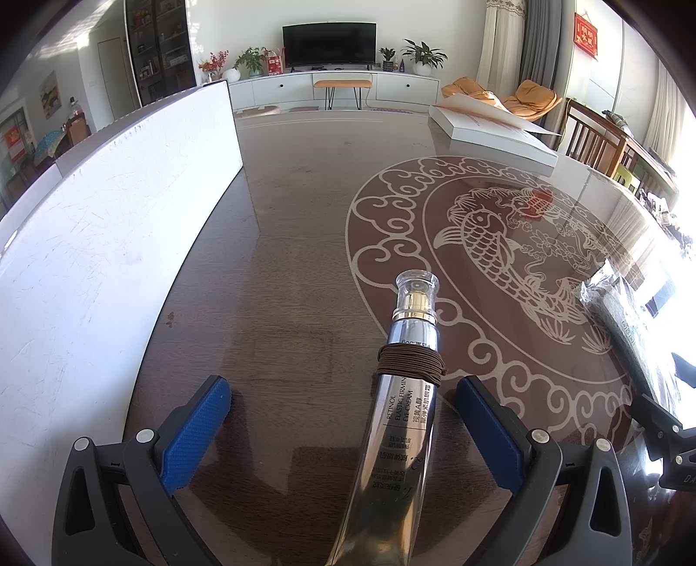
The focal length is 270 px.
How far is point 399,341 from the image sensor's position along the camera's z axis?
0.102 meters

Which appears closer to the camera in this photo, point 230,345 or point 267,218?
point 230,345

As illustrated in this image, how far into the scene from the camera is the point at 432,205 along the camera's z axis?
0.197m

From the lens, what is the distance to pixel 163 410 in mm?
104

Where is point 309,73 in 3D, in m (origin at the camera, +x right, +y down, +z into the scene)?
(-0.299, -2.140, 1.818)

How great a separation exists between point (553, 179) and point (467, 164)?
168 millimetres

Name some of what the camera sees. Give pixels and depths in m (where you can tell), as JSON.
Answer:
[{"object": "silver eye-cream tube", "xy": [403, 418], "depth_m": 0.086}, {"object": "large white board", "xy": [100, 244]}]

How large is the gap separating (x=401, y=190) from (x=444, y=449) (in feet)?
0.634

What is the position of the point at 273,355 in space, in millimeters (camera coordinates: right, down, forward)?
(-32, 26, 124)

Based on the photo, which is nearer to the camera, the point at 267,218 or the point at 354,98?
the point at 267,218

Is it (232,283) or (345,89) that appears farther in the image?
(345,89)

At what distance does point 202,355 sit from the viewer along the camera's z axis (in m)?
0.123

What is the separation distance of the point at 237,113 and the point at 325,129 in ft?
8.401

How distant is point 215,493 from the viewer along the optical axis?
8.4 centimetres

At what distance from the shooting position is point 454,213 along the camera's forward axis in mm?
192

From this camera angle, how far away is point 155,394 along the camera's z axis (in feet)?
0.356

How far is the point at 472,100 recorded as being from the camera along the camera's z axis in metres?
0.291

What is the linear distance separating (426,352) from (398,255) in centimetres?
8.1
